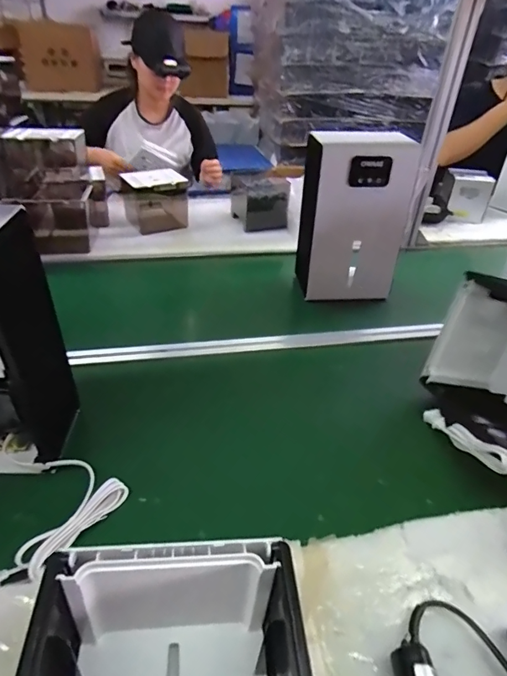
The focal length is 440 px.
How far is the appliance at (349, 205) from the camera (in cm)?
98.9
